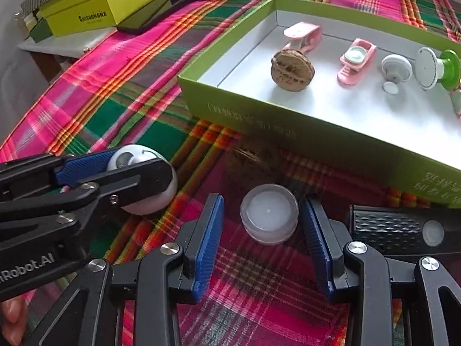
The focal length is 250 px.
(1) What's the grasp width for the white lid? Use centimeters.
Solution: 2.7 centimetres
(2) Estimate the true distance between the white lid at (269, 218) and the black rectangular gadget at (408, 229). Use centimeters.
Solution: 6.5 centimetres
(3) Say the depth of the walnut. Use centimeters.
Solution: 12.4 centimetres
